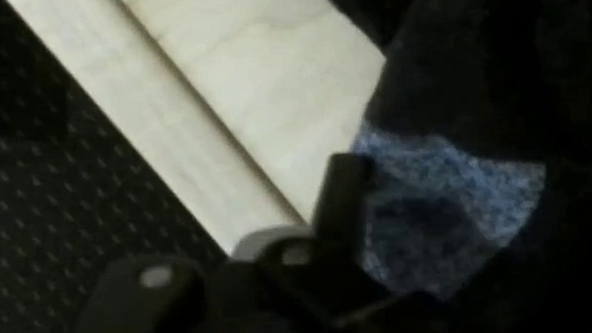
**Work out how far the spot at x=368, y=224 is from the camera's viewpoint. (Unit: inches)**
About 6.2 inches

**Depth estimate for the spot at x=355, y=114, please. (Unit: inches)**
About 7.4 inches

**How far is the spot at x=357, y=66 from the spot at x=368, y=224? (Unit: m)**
About 0.044 meters

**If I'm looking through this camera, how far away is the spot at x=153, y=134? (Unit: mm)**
About 193 millimeters

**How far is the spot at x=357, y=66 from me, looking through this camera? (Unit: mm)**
About 184 millimeters

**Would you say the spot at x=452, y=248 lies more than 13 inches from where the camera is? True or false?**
False

